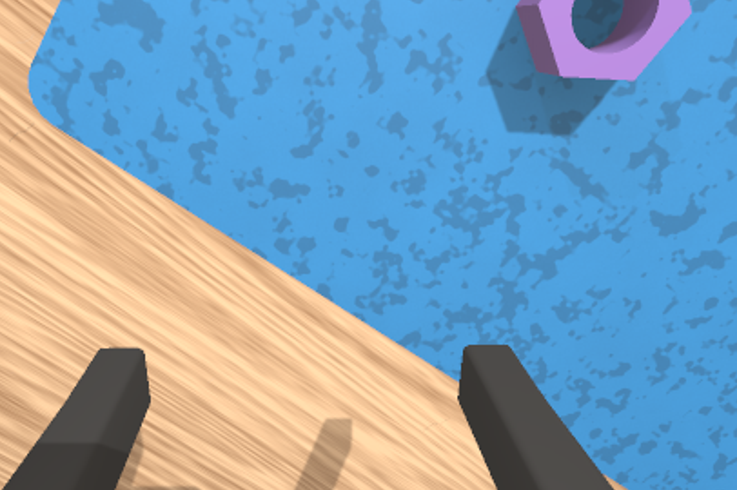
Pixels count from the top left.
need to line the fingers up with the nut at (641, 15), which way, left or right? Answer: right
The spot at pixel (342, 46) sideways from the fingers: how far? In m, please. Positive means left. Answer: -0.011
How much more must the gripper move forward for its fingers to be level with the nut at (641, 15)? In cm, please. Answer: 5.6
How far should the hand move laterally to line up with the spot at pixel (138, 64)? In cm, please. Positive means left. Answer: +4.7
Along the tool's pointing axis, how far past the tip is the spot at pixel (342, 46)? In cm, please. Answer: 6.8
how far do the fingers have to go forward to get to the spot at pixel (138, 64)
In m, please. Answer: 0.070
